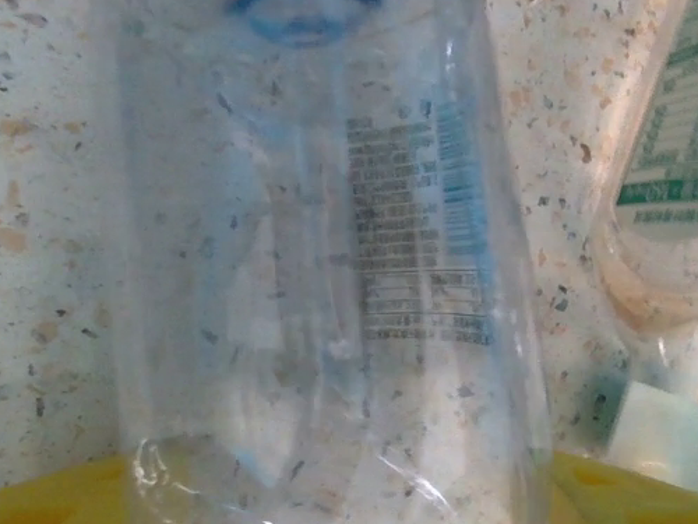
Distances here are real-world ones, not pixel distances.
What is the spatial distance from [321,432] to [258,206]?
0.144 feet

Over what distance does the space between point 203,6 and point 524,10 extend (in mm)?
67

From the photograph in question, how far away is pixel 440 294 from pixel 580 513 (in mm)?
51

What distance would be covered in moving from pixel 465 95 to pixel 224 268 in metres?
0.060

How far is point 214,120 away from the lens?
0.096 m

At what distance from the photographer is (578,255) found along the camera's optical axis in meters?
0.120

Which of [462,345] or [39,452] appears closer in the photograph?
[39,452]

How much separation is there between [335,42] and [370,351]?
0.194ft

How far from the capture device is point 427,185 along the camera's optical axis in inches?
4.29

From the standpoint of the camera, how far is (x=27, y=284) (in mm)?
87

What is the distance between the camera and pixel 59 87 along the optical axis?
0.291 feet

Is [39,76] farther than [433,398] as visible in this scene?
No

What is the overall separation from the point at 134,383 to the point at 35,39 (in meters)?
0.059

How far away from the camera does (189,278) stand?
95mm

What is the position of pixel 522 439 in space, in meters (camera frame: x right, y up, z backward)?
(0.037, -0.038, -0.115)

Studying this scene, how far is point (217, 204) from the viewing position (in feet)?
0.316

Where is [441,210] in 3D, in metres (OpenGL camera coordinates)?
(0.019, 0.010, -0.110)

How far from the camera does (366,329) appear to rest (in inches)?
4.13

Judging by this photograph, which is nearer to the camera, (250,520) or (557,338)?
(250,520)

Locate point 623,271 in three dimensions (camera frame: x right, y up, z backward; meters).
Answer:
(0.063, -0.002, -0.124)

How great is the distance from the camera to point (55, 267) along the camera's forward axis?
8.8 centimetres
